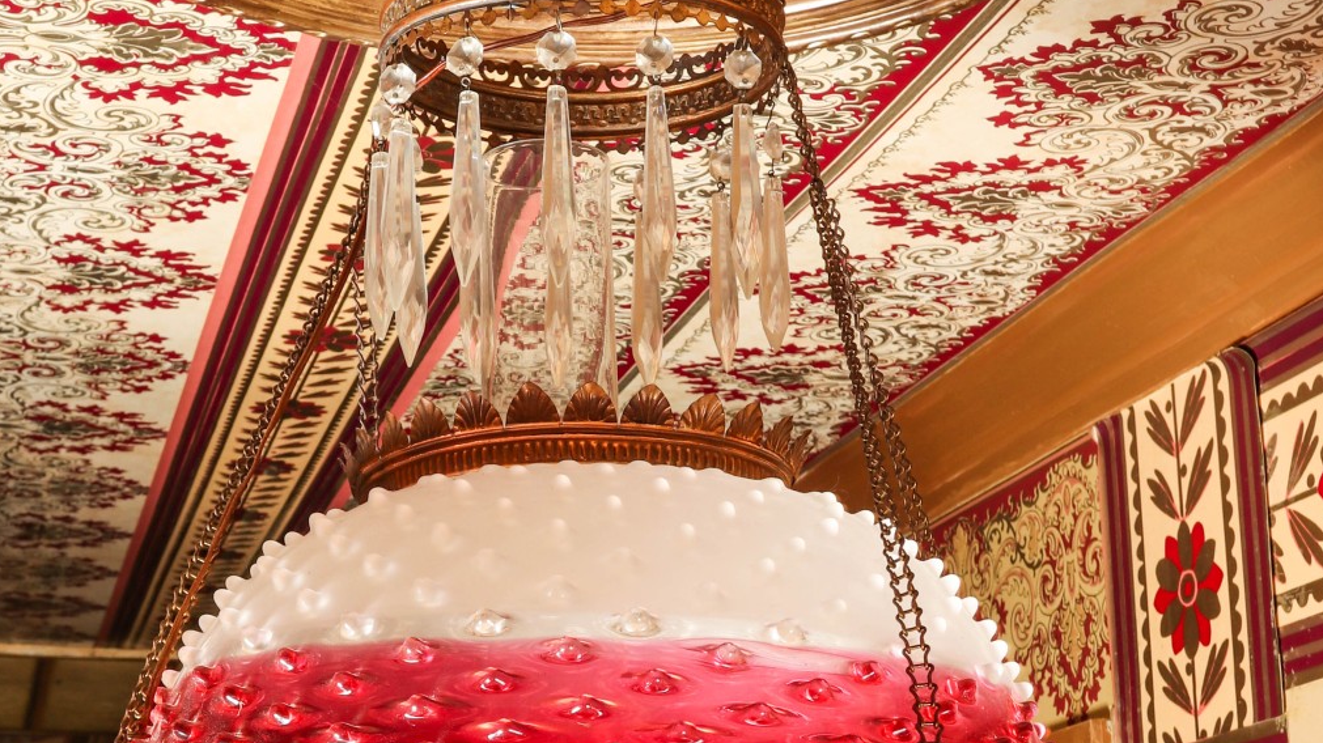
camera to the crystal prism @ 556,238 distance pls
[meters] About 1.142 meters.
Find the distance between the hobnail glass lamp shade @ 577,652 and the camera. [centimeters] About 105.2 centimeters.
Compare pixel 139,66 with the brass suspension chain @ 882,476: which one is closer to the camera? The brass suspension chain @ 882,476.
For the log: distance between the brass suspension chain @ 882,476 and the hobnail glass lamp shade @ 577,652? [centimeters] About 19.5 centimeters.
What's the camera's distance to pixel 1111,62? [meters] About 1.678 meters.
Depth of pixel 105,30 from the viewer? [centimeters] About 161.4 centimeters.
